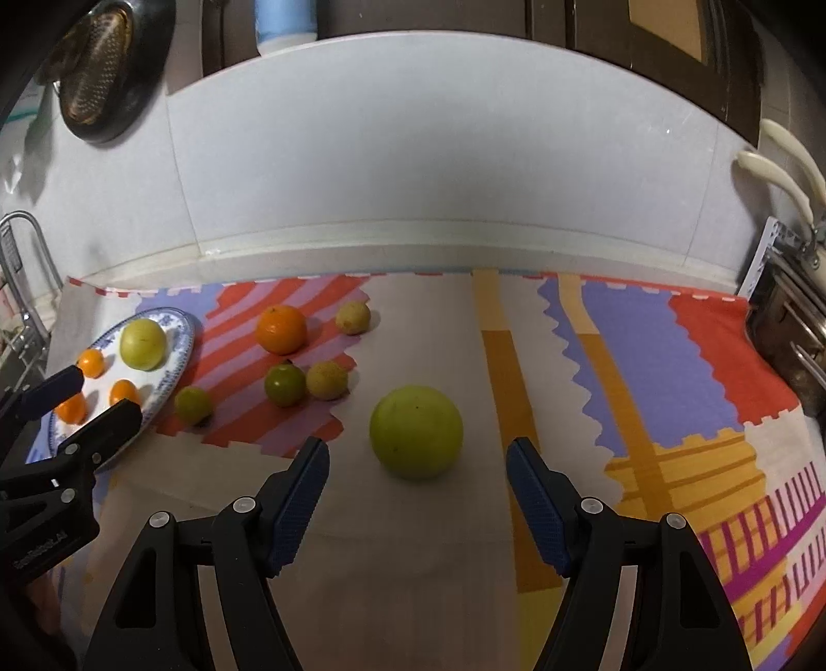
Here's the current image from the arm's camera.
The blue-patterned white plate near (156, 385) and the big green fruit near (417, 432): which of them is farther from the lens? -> The blue-patterned white plate.
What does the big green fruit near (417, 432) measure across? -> 0.047 m.
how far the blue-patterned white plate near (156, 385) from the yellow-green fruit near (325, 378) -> 0.166 m.
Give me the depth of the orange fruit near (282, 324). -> 0.225 m.
